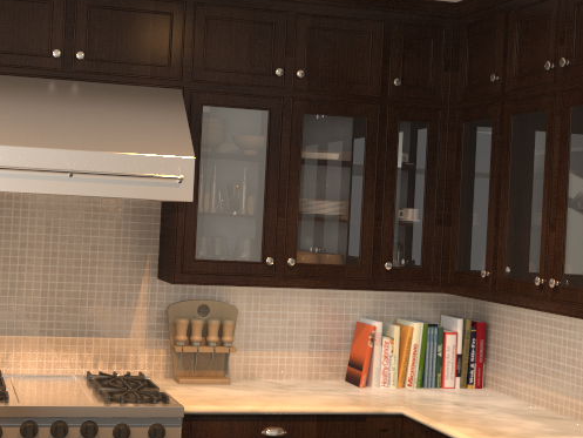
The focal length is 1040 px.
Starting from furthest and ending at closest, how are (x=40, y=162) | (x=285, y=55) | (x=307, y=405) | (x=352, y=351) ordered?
(x=352, y=351)
(x=285, y=55)
(x=307, y=405)
(x=40, y=162)

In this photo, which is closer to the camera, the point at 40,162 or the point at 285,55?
the point at 40,162

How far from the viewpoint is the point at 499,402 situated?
442cm

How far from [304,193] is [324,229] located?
0.18 meters

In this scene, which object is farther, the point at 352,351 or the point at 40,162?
the point at 352,351

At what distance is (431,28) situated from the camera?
178 inches

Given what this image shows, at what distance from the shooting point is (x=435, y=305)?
16.0 feet

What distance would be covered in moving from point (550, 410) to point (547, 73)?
137 centimetres

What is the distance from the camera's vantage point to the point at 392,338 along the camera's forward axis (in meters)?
4.60

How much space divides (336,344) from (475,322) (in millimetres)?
634

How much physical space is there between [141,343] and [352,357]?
3.12 ft

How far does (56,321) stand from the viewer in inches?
170

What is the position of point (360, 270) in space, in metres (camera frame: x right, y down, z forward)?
(0.29, 0.22, 4.43)

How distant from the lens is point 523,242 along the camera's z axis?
3.98m

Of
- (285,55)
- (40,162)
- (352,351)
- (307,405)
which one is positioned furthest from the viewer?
(352,351)

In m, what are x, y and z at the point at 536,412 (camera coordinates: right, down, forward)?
(0.96, 0.77, 4.22)

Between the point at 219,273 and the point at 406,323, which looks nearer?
the point at 219,273

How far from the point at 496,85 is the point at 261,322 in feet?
4.68

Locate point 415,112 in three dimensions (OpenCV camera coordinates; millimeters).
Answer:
(528, -458, 4493)

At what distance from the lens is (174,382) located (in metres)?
4.38

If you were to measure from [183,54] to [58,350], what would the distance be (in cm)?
135

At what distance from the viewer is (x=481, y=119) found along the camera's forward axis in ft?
14.2

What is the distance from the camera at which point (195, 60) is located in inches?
164
